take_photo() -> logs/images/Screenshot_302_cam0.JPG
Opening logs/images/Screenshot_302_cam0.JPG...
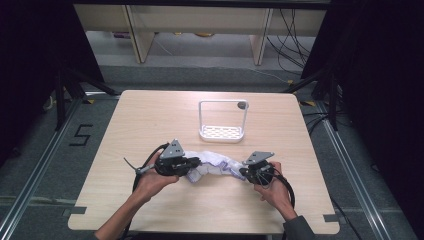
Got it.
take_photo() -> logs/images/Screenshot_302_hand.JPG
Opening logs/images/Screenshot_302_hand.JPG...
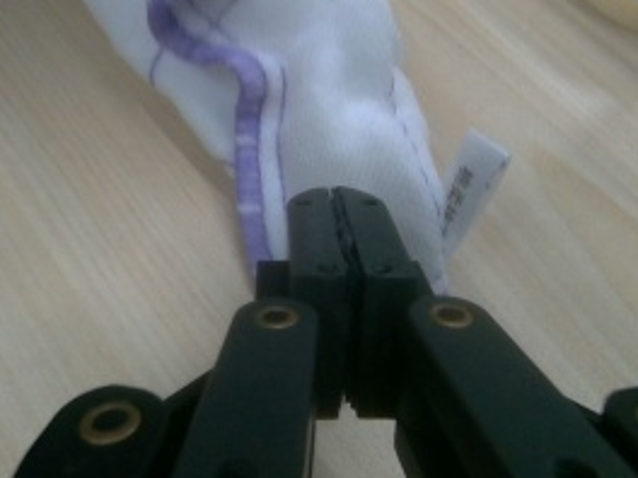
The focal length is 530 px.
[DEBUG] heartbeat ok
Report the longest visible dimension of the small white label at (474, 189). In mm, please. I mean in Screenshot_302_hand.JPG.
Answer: 20
